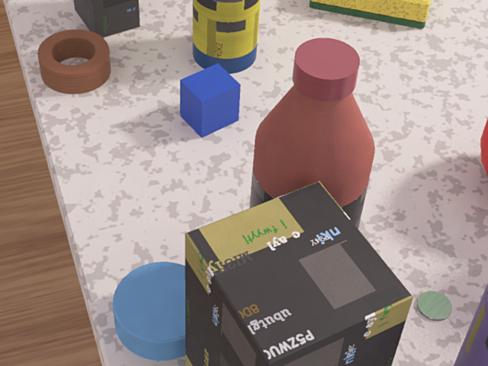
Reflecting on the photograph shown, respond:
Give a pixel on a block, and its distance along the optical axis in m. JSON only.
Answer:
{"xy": [210, 100], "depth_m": 0.599}

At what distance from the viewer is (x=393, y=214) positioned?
0.58 metres

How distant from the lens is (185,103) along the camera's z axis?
617 mm

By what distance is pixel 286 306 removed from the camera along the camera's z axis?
36.9cm

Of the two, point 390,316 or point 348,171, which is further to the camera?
point 348,171

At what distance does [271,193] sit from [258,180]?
0.039ft

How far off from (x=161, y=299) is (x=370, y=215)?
0.16 m

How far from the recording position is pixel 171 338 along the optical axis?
1.587 ft

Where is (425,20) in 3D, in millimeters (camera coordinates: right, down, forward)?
(145, -130, 709)

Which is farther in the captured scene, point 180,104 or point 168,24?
point 168,24

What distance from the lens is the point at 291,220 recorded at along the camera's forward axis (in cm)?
40.1

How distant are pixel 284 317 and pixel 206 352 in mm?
78

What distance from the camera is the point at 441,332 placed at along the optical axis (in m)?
0.52

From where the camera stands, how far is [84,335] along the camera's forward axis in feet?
4.61

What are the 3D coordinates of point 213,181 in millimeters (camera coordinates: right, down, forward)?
(-20, -1, 593)

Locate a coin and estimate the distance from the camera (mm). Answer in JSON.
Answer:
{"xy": [434, 306], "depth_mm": 529}

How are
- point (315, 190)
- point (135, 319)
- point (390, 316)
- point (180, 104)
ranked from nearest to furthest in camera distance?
point (390, 316) < point (315, 190) < point (135, 319) < point (180, 104)

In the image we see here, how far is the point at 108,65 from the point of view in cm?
65.2

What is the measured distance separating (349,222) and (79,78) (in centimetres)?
30.0
